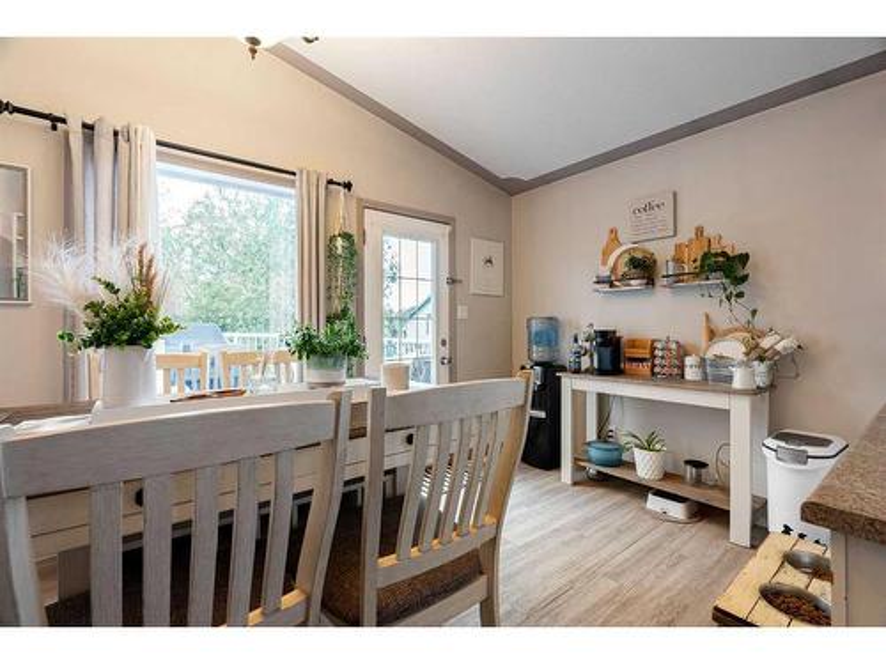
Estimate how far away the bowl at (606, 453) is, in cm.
291.4
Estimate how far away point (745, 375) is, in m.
2.277
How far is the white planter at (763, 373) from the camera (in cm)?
232.0
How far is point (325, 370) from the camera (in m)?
1.660
